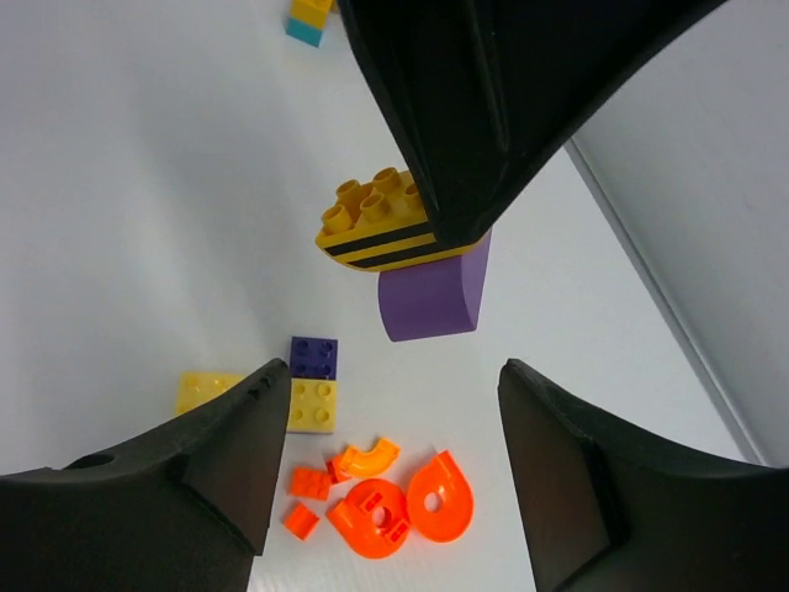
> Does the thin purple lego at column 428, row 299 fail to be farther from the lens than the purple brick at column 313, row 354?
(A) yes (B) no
A
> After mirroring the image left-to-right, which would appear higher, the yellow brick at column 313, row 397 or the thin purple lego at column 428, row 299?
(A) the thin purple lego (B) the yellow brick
A
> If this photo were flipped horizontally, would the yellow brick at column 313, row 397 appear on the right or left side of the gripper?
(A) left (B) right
B
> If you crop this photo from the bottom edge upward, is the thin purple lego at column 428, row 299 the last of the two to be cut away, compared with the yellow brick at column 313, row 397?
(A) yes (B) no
A
